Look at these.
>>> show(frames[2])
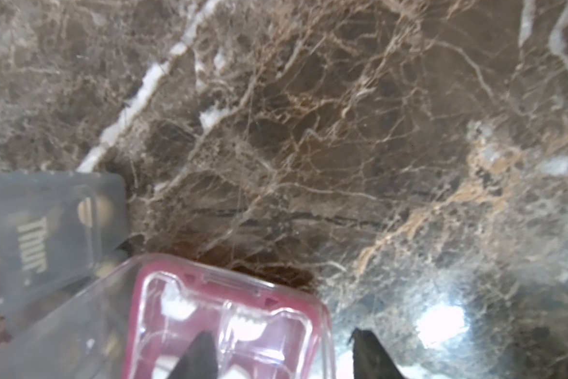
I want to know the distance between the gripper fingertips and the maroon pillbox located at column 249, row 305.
~22 mm

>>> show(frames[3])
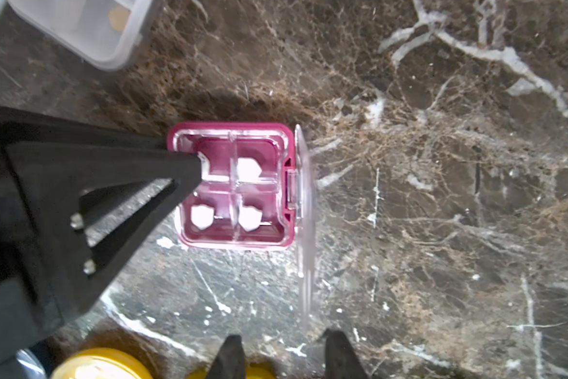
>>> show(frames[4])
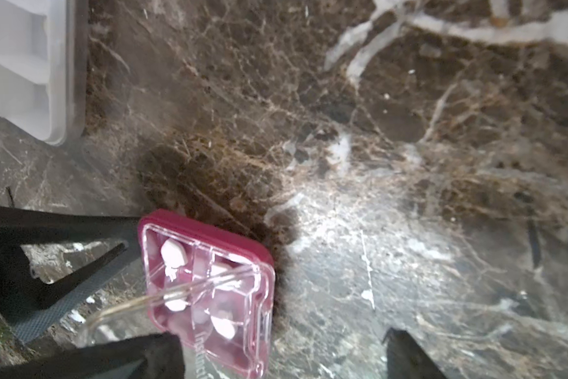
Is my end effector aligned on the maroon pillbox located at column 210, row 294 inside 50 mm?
yes

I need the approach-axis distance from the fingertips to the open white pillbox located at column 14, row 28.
~94 mm

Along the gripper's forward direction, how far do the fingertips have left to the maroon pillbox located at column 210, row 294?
~39 mm

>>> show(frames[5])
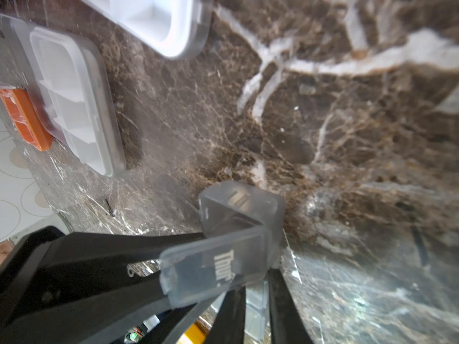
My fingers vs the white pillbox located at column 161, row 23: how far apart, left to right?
left by 42 mm

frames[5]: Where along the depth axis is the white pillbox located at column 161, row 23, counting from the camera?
~82 mm

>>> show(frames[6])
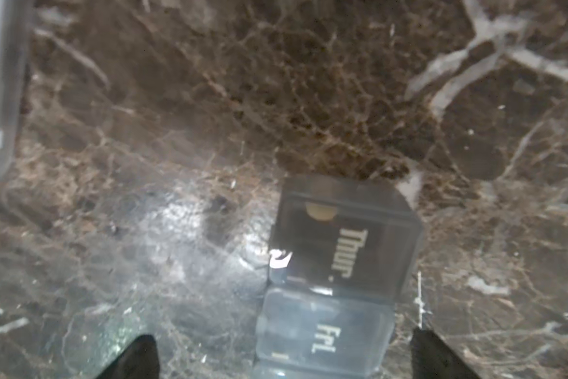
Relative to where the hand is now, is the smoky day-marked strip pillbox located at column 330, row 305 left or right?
right

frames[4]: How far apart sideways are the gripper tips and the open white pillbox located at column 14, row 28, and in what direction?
left by 124 mm

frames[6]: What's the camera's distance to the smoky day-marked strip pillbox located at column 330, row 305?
~95 mm

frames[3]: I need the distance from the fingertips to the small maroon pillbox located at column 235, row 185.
~101 mm

